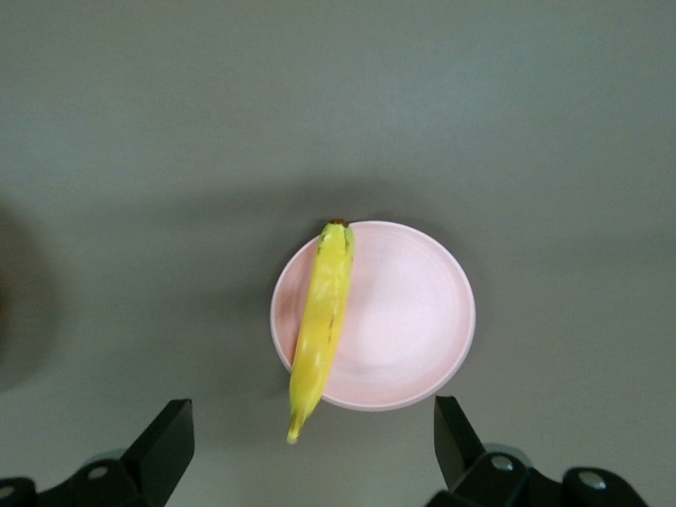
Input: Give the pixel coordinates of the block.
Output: I can't tell, because I don't see any block.
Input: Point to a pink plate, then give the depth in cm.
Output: (407, 317), 41.5 centimetres
